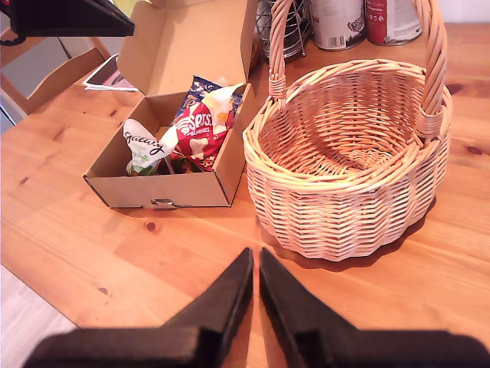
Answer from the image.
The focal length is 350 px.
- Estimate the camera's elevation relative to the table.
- ~32.4 centimetres
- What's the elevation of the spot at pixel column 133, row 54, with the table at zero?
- ~12.3 centimetres
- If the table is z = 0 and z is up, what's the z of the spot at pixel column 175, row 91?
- ~5.9 centimetres
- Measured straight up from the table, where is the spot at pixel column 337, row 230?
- ~7.8 centimetres
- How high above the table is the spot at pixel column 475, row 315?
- ~0.0 centimetres
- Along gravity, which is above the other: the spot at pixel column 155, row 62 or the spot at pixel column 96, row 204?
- the spot at pixel column 155, row 62
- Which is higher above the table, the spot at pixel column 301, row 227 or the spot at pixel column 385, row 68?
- the spot at pixel column 385, row 68
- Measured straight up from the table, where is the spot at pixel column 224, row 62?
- ~7.9 centimetres
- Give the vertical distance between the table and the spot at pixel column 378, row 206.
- ~9.4 centimetres
